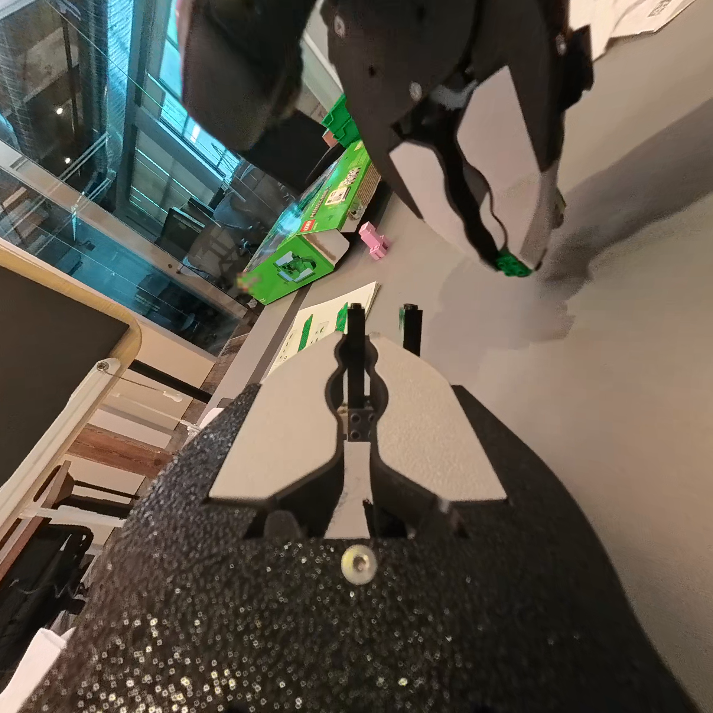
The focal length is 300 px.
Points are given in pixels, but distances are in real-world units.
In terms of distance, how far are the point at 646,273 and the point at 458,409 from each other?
143mm

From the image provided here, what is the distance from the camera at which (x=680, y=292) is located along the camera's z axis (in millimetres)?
135

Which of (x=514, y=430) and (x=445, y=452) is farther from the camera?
(x=514, y=430)

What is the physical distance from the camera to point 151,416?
3.27 meters

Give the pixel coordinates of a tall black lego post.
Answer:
[355,361]

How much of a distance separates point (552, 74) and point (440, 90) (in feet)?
0.17

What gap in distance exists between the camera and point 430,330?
23.8cm

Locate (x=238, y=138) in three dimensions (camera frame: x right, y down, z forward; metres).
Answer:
(-0.039, -0.072, 0.099)

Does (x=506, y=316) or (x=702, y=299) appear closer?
(x=702, y=299)

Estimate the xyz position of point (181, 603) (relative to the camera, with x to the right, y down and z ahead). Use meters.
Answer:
(-0.026, 0.037, 0.045)

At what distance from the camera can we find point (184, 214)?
4.68m

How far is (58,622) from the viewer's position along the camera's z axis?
2425 millimetres

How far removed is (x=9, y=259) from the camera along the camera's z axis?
34.9 centimetres

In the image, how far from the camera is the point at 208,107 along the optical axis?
9.1 cm

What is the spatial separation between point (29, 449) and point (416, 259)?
17.87 inches

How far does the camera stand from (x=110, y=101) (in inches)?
149.83

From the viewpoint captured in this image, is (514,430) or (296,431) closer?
(296,431)

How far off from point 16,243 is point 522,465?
463.4 centimetres
